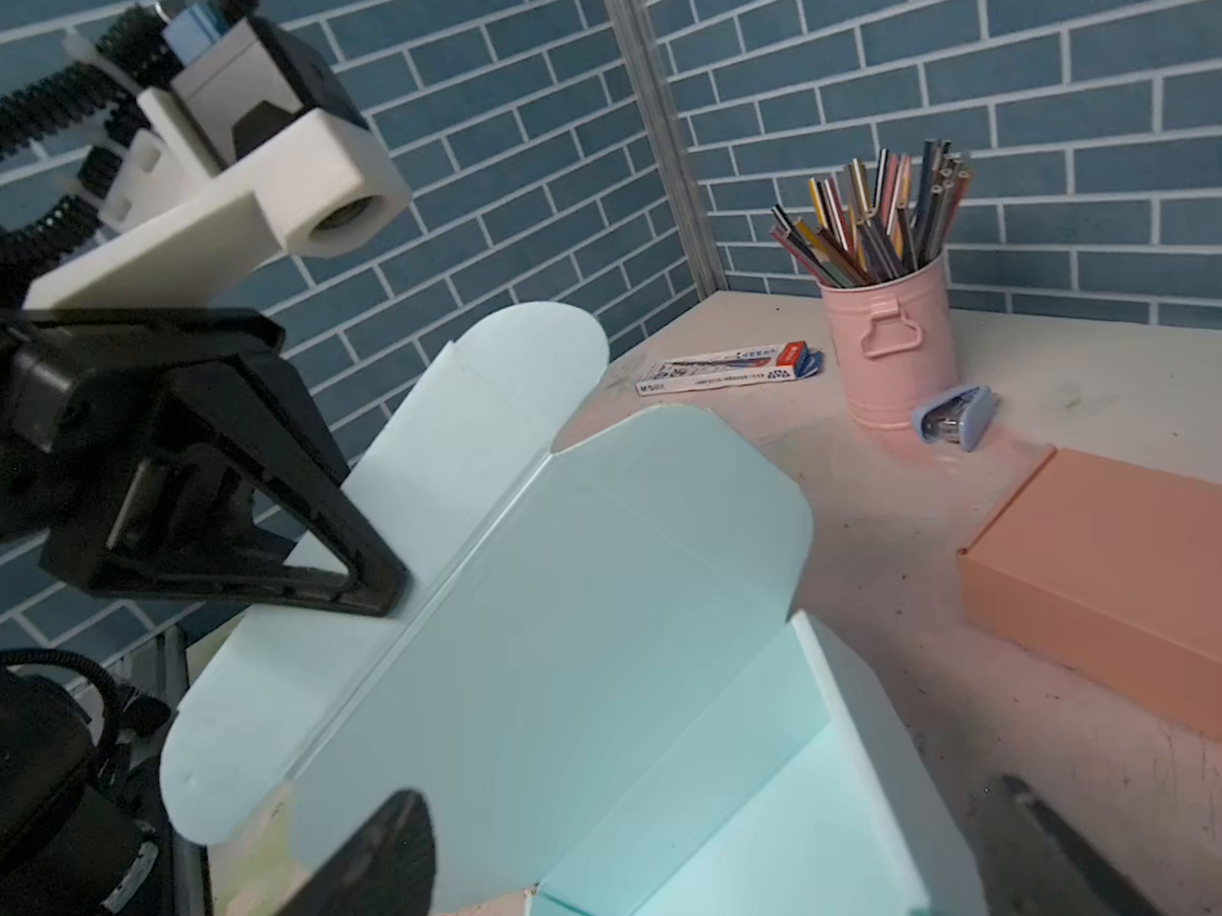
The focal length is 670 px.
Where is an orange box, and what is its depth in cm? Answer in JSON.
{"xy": [1216, 598], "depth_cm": 28.4}
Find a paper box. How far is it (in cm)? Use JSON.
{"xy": [656, 755], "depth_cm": 23.6}
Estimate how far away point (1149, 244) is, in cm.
53.5
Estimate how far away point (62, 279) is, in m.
0.164
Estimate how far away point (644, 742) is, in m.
0.232
